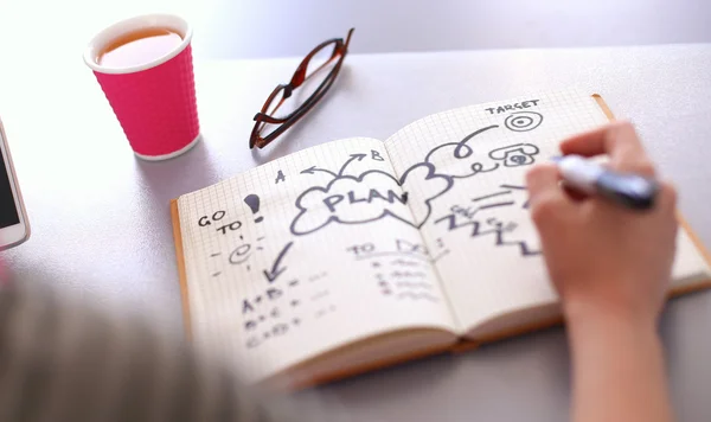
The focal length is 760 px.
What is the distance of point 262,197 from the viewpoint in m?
0.67

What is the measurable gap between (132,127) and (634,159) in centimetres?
47

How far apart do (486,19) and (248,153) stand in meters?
0.36

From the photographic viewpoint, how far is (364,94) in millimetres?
826

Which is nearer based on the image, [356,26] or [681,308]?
[681,308]

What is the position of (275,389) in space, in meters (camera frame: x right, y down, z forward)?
(-0.05, 0.12, 0.51)

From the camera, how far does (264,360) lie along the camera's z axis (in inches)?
20.7

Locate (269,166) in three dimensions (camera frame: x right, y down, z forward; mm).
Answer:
(-80, -41, 709)

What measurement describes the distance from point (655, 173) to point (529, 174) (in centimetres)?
8

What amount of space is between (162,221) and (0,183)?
0.14 m

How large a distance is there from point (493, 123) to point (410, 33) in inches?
10.3

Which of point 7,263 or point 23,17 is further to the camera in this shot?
point 23,17

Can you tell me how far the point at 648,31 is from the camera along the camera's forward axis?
2.91ft

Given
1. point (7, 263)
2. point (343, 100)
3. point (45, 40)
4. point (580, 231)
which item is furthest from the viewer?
point (45, 40)

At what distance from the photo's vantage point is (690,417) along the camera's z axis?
1.64ft

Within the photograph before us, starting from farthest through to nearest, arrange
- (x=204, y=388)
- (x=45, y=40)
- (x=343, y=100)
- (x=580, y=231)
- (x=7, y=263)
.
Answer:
(x=45, y=40) → (x=343, y=100) → (x=7, y=263) → (x=580, y=231) → (x=204, y=388)

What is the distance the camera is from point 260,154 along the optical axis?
0.77 m

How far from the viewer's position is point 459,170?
2.17 ft

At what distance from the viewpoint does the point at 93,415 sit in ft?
0.84

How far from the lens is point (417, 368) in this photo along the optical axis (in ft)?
1.80

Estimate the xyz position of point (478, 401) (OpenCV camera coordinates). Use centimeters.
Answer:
(8, 13, 53)

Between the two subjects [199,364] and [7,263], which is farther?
[7,263]

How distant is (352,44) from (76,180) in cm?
36
